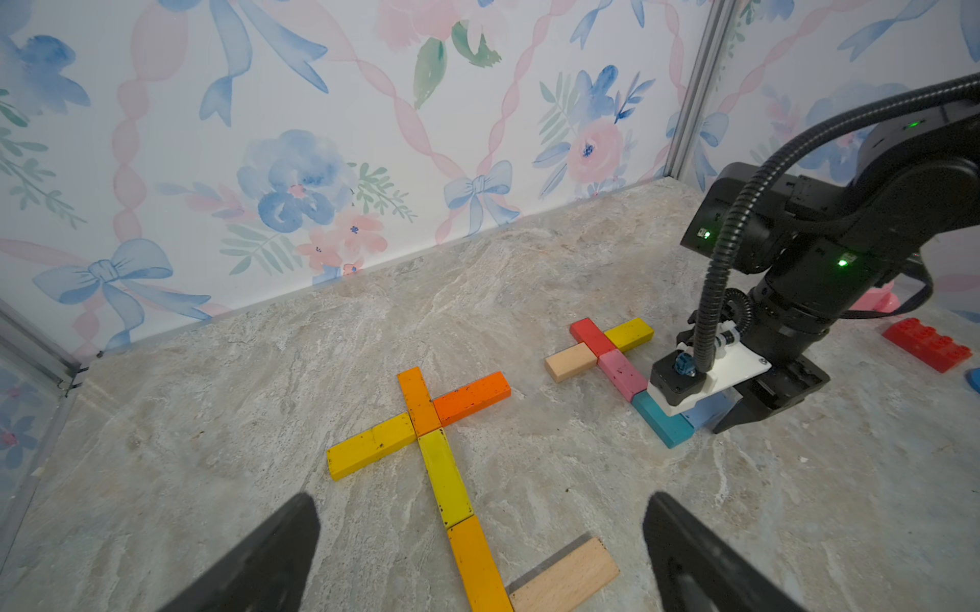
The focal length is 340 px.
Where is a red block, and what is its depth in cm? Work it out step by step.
Location: (588, 334)
Endpoints: (576, 322), (605, 353)
Size in the image = √((605 - 576)² + (353 - 322)²) = 42 px
Actual size ≈ 5.5 cm
Distance = focal length × actual size / size in the image = 340 × 5.5 / 42 = 44.5 cm
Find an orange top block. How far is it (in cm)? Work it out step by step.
Location: (419, 399)
Endpoints: (408, 370), (429, 432)
Size in the image = √((429 - 408)² + (432 - 370)²) = 65 px
Actual size ≈ 8.0 cm
Distance = focal length × actual size / size in the image = 340 × 8.0 / 65 = 41.8 cm
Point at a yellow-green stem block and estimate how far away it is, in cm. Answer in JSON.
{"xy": [445, 476], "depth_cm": 33.6}
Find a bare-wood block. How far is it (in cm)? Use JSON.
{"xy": [570, 361], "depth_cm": 42.7}
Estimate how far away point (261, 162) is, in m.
0.48
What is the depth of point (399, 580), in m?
0.29
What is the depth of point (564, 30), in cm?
55.7
